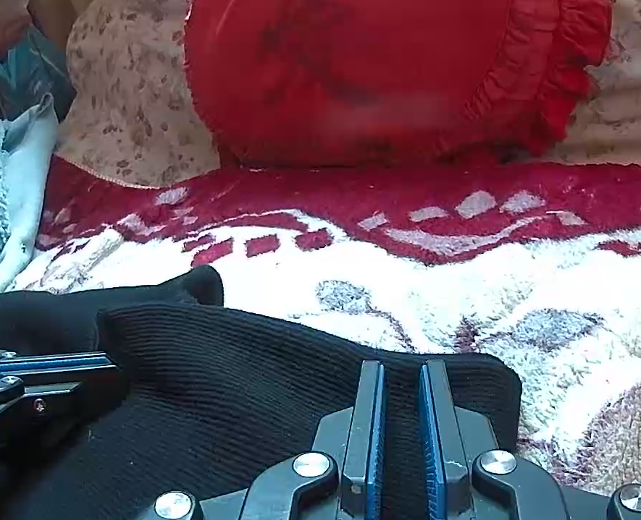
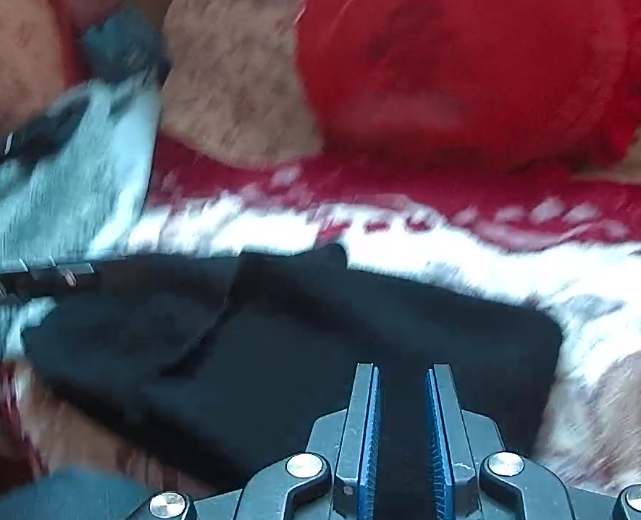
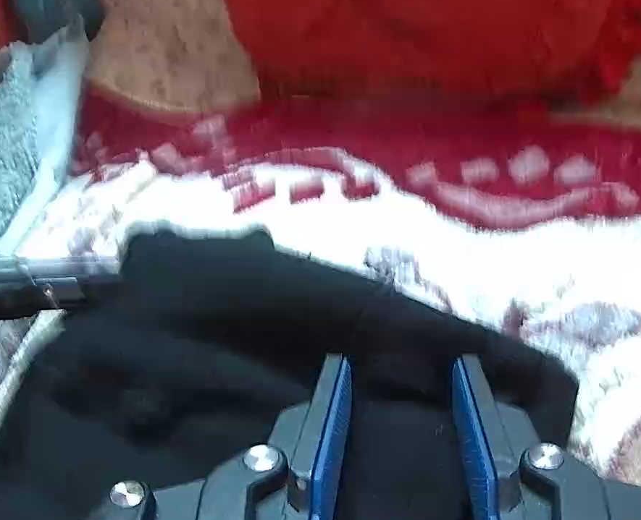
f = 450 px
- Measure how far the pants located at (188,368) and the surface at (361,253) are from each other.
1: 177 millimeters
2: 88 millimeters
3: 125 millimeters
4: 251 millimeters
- 2
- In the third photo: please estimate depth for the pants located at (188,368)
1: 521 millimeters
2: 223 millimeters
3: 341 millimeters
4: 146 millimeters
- 4
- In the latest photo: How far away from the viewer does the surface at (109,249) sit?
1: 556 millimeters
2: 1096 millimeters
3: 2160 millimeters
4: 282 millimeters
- 4
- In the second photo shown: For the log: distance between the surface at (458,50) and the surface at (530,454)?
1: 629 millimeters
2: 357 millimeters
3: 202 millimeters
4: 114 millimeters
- 2
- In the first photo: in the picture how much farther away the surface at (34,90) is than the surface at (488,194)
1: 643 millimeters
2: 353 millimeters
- 1
